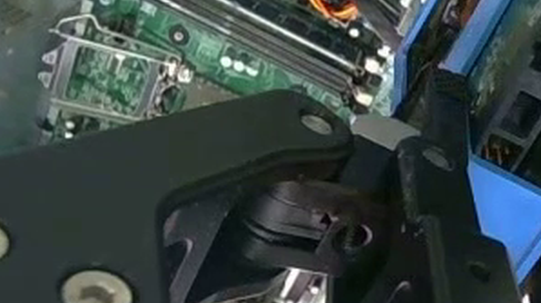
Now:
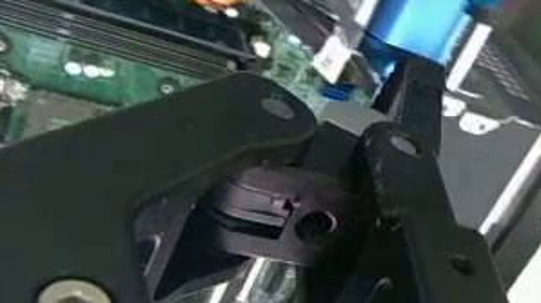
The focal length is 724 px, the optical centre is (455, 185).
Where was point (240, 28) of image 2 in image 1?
[358, 45]
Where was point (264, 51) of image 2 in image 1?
[373, 68]
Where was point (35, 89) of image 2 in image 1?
[197, 76]
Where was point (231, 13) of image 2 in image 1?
[354, 32]
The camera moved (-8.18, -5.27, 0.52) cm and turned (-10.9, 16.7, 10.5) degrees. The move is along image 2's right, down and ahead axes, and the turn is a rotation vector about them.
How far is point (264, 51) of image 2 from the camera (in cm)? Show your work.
Match in image 1: (373, 68)
Lens distortion: small
Without the rotation = (373, 68) rotated by (10.9, -16.7, -10.5) degrees = (98, -56)
Disparity in x = 98 - 264 = -166 px
Pixels from centre = 98 - 455 = -357 px
Depth = (focal length · move right - pixels from centre · move ahead) / disparity = (724 · (-8.18) - (-357) · 0.52) / (-166) = (-5922.32 - (-185.64)) / (-166) = -5736.68 / (-166) = 34.6 cm
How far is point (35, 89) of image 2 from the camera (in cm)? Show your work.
Match in image 1: (197, 76)
Lens distortion: too large to triangulate
Depth by eye ≈ 34.3 cm
